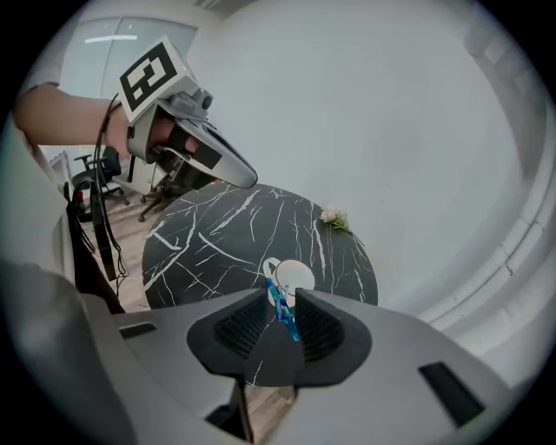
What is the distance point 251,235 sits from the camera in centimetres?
42.2

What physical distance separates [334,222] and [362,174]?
11.54 inches

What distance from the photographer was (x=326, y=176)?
2.340ft

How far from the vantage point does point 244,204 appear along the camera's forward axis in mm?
552

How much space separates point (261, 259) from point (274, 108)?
0.983 metres

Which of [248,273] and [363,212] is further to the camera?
[363,212]

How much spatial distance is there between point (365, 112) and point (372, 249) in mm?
740

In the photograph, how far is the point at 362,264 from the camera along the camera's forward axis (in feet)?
1.600

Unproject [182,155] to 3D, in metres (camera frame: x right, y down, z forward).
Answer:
(-0.105, -0.074, 0.114)

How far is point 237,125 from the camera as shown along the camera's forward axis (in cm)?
99.6

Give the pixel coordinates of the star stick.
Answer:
(281, 305)

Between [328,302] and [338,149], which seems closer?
[328,302]

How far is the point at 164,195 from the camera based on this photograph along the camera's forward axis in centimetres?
121.3

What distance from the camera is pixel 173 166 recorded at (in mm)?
147

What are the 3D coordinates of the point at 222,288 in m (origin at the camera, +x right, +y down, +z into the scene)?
(-0.129, 0.147, 0.265)

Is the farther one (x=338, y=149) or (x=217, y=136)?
(x=338, y=149)

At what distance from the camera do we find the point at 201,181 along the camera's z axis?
165 mm

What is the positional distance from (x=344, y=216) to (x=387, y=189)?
0.265m
